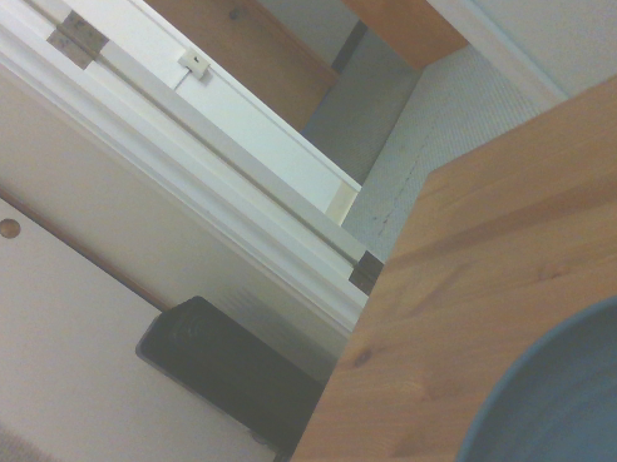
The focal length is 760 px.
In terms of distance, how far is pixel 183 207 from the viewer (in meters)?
1.744

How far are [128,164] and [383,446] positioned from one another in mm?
1258

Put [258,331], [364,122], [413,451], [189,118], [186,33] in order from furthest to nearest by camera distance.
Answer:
1. [186,33]
2. [364,122]
3. [258,331]
4. [189,118]
5. [413,451]

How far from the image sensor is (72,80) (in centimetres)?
164.9

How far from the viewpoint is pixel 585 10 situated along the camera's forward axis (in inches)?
38.37

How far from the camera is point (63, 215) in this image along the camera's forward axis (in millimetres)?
2100

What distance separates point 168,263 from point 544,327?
1.612 meters

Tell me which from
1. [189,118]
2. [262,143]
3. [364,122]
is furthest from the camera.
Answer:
[364,122]

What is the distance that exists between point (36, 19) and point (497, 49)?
1110 mm

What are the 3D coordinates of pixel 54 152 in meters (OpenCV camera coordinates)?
(-0.601, -0.187, 1.812)

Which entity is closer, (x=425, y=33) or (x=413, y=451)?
(x=413, y=451)

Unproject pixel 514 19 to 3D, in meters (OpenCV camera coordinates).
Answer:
(0.277, -0.285, 1.033)

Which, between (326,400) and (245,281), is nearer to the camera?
(326,400)

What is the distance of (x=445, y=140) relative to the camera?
3.067 meters

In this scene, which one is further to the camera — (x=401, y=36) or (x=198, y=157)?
(x=401, y=36)

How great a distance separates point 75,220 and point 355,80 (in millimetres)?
3302

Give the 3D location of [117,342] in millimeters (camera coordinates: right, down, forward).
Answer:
(-544, 318, 2159)

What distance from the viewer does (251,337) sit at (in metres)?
1.900

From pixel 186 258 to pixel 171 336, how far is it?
8.62 inches

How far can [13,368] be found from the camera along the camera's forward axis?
6.640ft

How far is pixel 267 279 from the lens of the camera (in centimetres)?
184.0

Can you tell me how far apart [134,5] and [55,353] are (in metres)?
1.664

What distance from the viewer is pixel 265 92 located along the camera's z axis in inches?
203.24
